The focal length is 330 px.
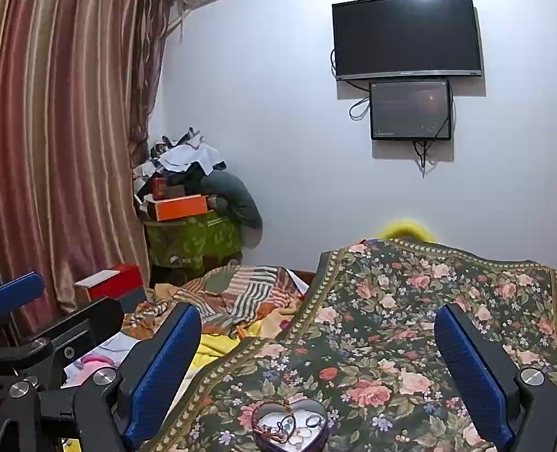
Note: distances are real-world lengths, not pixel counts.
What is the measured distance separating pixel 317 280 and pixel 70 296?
56.26 inches

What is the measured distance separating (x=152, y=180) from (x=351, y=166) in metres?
1.14

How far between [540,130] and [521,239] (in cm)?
55.3

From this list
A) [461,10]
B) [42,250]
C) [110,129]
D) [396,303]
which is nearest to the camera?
[396,303]

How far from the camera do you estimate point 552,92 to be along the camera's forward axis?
1.08 meters

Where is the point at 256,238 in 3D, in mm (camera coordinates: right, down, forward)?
(-136, 77, 2092)

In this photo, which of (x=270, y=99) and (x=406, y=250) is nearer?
(x=406, y=250)

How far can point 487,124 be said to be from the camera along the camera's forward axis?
1291 millimetres

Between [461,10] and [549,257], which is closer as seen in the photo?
[461,10]

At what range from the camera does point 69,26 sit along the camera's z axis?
1.46 metres

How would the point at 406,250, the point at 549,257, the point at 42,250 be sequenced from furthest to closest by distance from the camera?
the point at 42,250 > the point at 549,257 > the point at 406,250

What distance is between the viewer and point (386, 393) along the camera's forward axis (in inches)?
16.52

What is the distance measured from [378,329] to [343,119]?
1.22 m

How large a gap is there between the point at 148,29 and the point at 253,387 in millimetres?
2326

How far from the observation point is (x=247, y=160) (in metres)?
1.99

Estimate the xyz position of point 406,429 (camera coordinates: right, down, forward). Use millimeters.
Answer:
(160, 269, 353)

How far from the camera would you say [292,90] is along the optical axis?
1.75 m

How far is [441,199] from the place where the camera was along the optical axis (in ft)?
4.91

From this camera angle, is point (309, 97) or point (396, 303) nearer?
point (396, 303)

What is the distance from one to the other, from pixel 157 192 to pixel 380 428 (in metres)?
1.70

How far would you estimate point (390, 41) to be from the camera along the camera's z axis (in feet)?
4.48

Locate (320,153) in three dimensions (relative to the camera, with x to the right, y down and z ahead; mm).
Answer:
(220, -389, 1757)

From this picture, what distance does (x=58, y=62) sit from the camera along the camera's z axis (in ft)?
4.82
